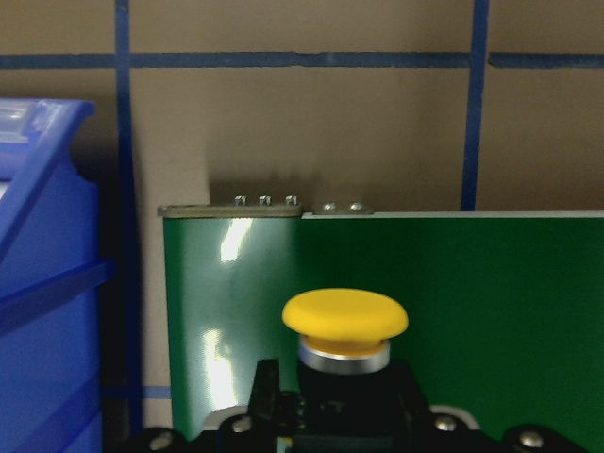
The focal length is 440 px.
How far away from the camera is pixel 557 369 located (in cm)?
24.7

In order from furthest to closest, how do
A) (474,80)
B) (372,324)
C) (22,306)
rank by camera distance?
(474,80)
(22,306)
(372,324)

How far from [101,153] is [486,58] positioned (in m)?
0.272

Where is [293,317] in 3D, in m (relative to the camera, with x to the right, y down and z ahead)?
(-0.003, 0.030, 0.146)

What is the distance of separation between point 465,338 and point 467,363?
1.5 cm

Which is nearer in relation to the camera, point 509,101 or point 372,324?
point 372,324

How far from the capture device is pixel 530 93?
0.293 m

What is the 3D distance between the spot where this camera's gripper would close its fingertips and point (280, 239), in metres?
0.100

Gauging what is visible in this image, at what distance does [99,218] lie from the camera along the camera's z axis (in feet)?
1.018

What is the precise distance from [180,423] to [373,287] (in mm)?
140

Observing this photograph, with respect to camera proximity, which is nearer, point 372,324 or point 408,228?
point 372,324

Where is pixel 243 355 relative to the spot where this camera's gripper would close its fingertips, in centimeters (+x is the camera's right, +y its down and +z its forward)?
(-4.8, 1.6, 9.2)

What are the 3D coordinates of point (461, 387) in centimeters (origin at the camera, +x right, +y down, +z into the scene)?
(9.0, 9.1, 25.0)

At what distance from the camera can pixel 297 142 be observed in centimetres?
30.3

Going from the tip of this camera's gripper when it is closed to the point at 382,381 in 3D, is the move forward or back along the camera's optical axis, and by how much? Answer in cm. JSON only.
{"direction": "back", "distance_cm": 2.3}

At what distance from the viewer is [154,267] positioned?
1.047 feet

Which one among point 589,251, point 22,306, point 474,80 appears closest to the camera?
point 22,306

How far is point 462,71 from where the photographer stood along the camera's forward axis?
293 millimetres

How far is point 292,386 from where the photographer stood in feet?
0.445

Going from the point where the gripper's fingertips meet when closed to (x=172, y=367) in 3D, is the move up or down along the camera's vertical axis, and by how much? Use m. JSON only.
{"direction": "down", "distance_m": 0.024}

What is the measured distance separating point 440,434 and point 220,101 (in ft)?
0.832

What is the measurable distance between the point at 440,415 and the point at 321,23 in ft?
0.844

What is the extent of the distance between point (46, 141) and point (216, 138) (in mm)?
105

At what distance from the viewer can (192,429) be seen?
25.9cm

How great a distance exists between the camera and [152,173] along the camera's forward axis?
0.310 meters

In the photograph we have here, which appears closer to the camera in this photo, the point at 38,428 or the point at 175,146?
the point at 38,428

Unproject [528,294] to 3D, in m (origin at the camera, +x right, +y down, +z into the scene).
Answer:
(0.124, 0.037, 0.242)
